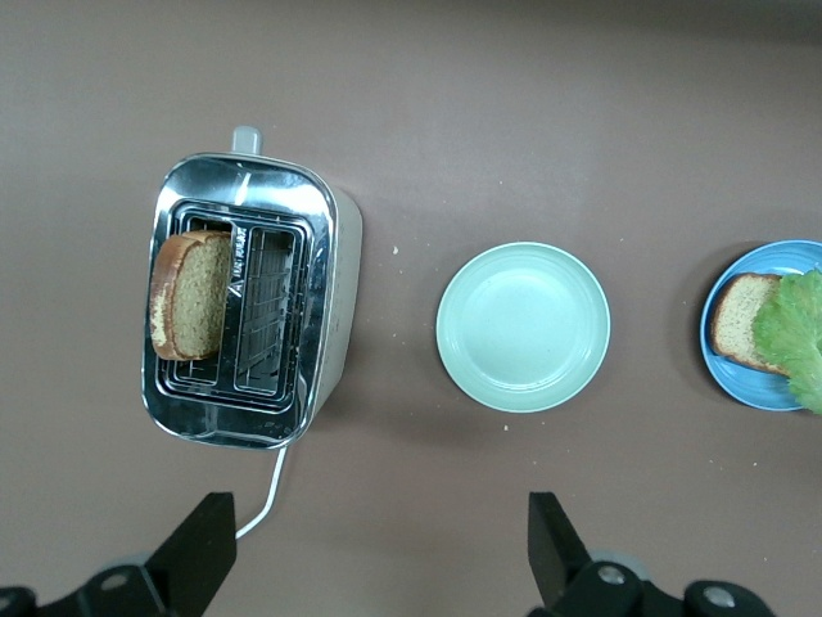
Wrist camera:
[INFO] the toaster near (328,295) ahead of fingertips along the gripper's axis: 256 millimetres
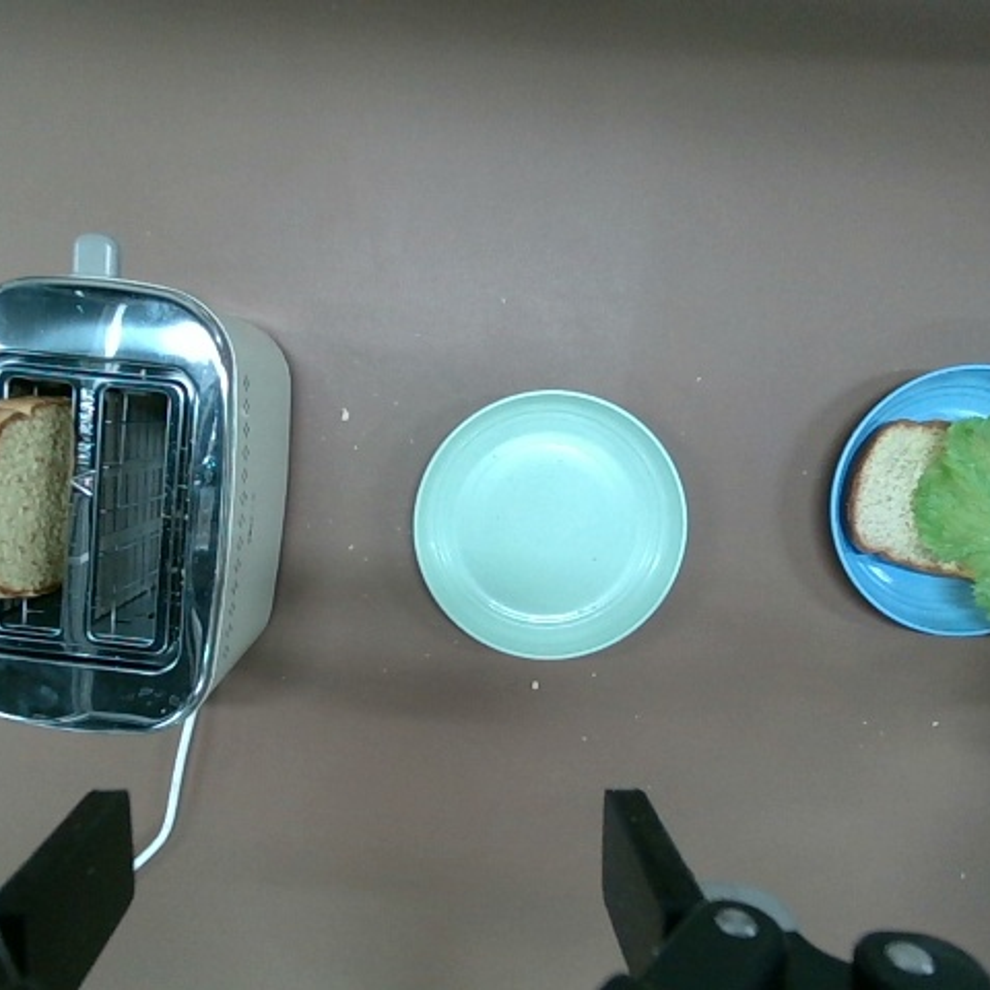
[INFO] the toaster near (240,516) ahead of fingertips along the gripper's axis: 296 millimetres
